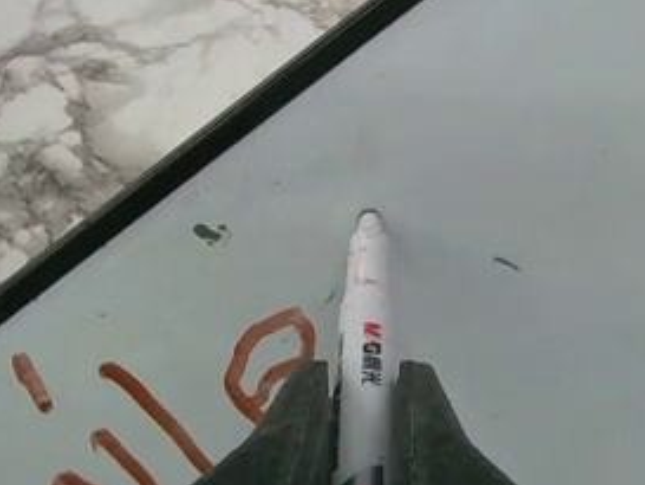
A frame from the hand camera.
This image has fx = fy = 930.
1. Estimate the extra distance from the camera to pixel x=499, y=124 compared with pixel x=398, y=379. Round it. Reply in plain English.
Seen from the camera, pixel x=499, y=124 lies further off than pixel x=398, y=379 by about 2 inches.
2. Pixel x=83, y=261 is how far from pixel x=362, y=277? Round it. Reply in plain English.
The vector from pixel x=362, y=277 to pixel x=83, y=261 has a length of 2 inches.
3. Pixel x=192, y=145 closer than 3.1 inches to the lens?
No.
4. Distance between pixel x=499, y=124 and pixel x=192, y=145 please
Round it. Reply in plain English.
The segment joining pixel x=499, y=124 and pixel x=192, y=145 has a length of 2 inches.
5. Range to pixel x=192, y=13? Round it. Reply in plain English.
Pixel x=192, y=13 sits 22 inches from the camera.
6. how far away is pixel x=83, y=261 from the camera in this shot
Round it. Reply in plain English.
Pixel x=83, y=261 is at a depth of 7 inches.
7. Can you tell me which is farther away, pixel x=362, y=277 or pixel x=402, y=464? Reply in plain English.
Measured from the camera, the farther of pixel x=362, y=277 and pixel x=402, y=464 is pixel x=362, y=277.
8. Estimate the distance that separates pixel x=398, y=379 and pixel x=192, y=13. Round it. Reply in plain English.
The actual distance between pixel x=398, y=379 and pixel x=192, y=13 is close to 18 inches.
